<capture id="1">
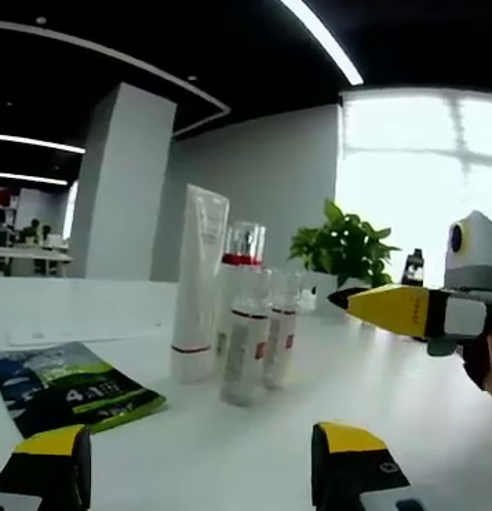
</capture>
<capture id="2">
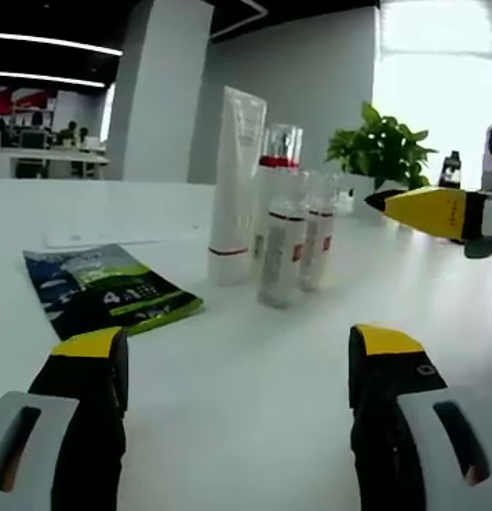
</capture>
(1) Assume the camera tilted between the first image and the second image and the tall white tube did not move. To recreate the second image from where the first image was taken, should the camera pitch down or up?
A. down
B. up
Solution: A
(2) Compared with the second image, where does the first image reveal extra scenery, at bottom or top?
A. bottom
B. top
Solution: B
